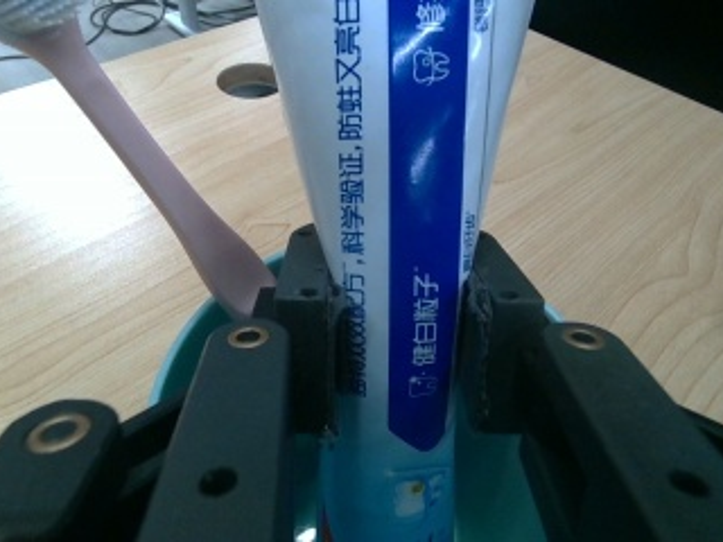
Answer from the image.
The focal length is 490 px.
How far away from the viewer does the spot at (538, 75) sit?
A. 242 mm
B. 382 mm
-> B. 382 mm
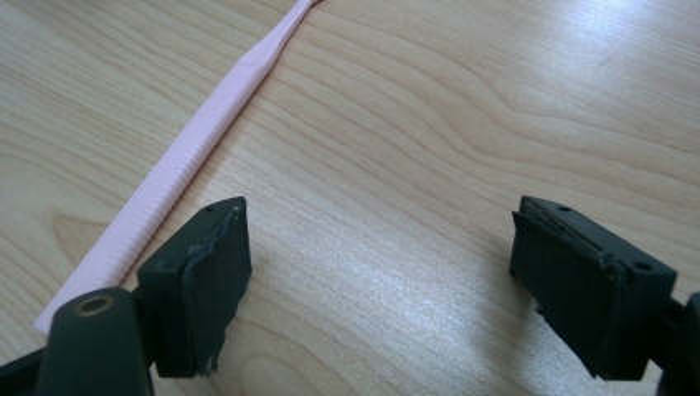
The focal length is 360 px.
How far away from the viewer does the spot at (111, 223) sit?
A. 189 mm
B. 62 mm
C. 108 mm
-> C. 108 mm
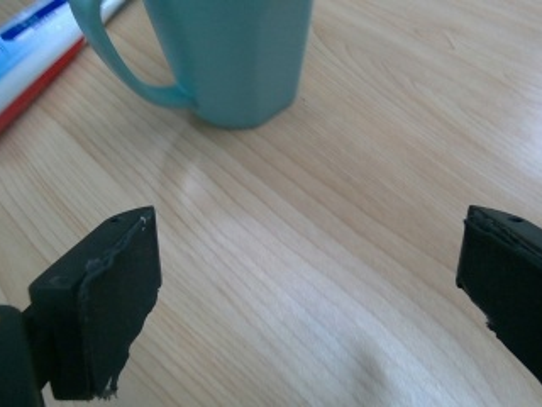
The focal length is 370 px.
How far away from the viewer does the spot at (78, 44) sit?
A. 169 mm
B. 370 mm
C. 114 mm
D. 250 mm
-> D. 250 mm
